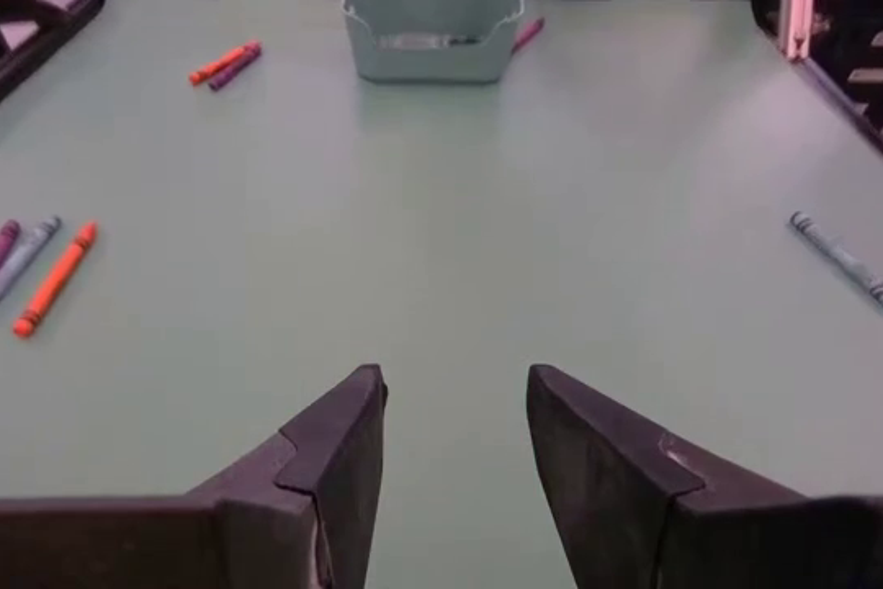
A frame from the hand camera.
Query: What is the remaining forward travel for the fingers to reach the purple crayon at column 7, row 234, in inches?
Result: 8.5in
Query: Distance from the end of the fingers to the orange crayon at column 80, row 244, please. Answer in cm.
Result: 29.8cm
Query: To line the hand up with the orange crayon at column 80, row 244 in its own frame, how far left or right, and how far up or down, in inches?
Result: 8.2in left, 0.9in down
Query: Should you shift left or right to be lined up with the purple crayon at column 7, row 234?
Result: left
